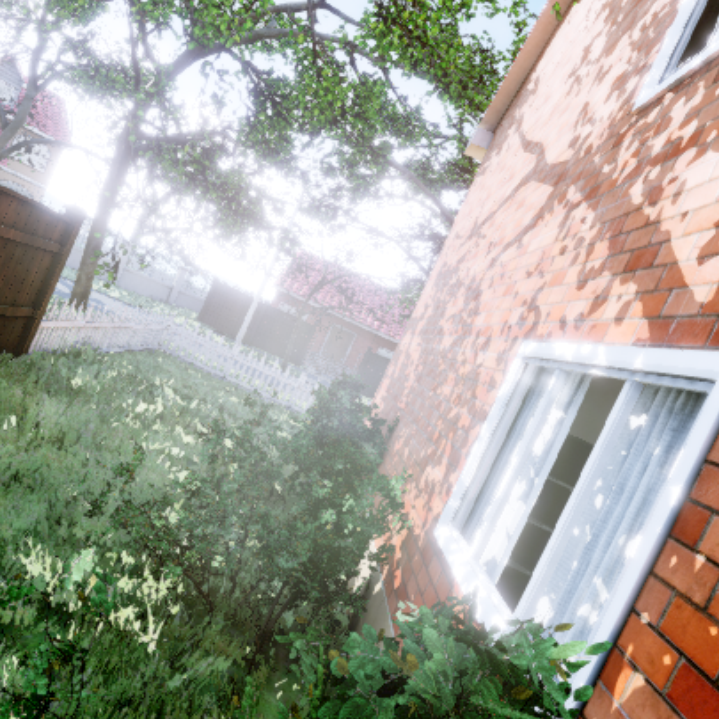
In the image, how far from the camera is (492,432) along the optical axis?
145 inches

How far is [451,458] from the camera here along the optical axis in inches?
167

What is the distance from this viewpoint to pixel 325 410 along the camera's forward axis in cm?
400

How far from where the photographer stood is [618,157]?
370 centimetres

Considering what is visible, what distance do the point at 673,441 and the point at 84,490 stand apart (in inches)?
201

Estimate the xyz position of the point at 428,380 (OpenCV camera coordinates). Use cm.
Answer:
(74, 23, 628)

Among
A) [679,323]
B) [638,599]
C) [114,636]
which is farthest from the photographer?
[114,636]

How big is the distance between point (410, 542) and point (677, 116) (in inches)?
125

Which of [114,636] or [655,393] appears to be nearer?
[655,393]

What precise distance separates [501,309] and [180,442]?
16.2 ft

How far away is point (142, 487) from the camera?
5.76 meters

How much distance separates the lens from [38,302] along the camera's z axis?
26.6 feet

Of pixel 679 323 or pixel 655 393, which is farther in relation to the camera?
pixel 655 393

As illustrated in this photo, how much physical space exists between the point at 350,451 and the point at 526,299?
169 cm

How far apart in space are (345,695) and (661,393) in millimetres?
1886

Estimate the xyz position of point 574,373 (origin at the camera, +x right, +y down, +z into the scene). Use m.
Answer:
(1.20, 0.08, 3.29)

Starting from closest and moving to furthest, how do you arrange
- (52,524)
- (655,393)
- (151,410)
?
(655,393) → (52,524) → (151,410)

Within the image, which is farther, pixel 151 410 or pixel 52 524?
pixel 151 410

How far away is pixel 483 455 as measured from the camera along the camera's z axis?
3.69 m

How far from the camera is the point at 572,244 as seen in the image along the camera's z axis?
3.81m

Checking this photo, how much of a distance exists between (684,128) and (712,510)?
214 centimetres

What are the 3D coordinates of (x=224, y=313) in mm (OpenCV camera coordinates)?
(-7455, -2528, 30595)

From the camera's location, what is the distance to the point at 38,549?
387cm
